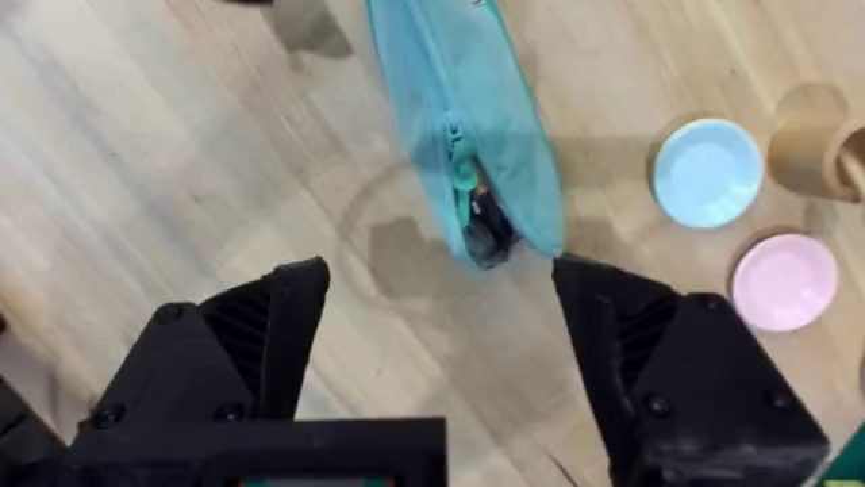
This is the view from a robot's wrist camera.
gripper aperture needed for the light-blue dish at (707, 172)? (in cm) A rough figure will do. Roughly 8 cm
For the pink dish at (783, 282) and the wooden cup, which is farther from the camera? The pink dish
Tell me how far into the scene the light-blue dish at (707, 172) sits, measured from the camera. (in cm) A rough figure will do. Roughly 37 cm
Along the viewing direction, how far away is the bag? (in cm) A rough figure will do. Roughly 28 cm
